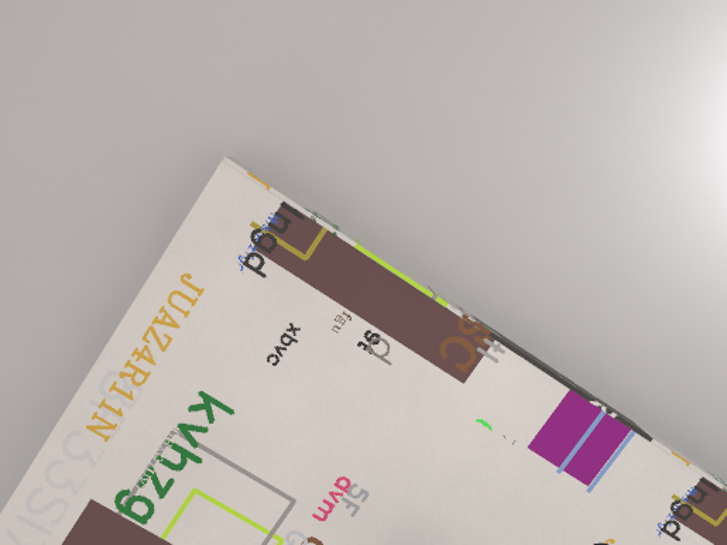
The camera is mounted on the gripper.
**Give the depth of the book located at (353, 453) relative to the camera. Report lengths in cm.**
15.3

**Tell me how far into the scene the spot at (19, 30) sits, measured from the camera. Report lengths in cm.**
14.5

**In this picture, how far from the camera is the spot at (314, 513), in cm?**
15.5

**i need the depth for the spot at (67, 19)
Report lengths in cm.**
14.5

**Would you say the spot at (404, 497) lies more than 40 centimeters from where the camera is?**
No.

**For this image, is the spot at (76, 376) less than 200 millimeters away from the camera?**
Yes.

